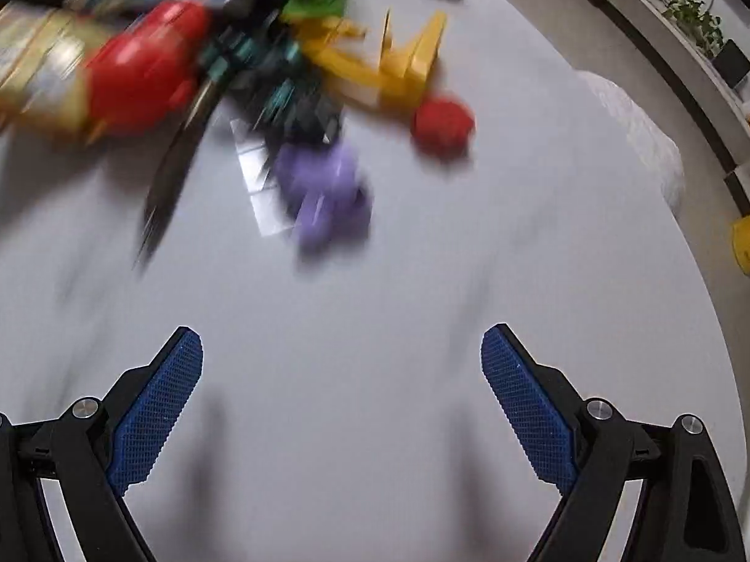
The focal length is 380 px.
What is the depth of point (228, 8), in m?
0.164
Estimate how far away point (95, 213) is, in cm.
14.9
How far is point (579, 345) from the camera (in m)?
0.146
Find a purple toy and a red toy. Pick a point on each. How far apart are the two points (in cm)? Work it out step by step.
Purple toy: pixel (326, 196), depth ≈ 14.9 cm
Red toy: pixel (144, 74), depth ≈ 13.4 cm
Offset in the image plane ≈ 9.4 cm
Depth offset = 14.9 - 13.4 = 1.5 cm
Total distance = sqrt(offset in the image plane^2 + depth offset^2) = sqrt(9.4^2 + 1.5^2) = 9.5 cm
